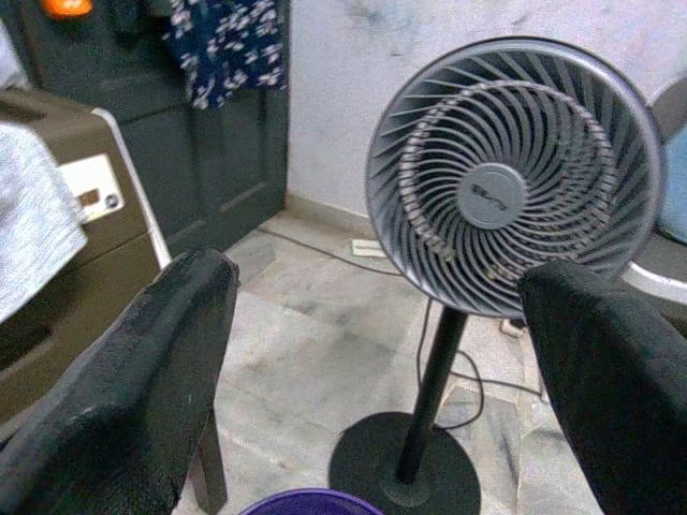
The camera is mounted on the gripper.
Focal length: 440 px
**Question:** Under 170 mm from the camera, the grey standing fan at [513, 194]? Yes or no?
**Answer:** No

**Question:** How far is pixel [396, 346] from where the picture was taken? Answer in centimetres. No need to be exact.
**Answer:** 115 cm.

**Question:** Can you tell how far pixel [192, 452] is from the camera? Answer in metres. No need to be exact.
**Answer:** 0.08 m from the camera.

